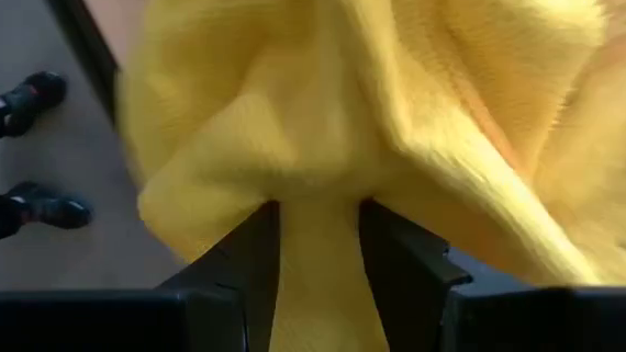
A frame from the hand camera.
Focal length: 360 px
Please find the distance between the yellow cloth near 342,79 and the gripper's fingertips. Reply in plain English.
Measured from the fingertips, the yellow cloth near 342,79 is 1.7 inches away.
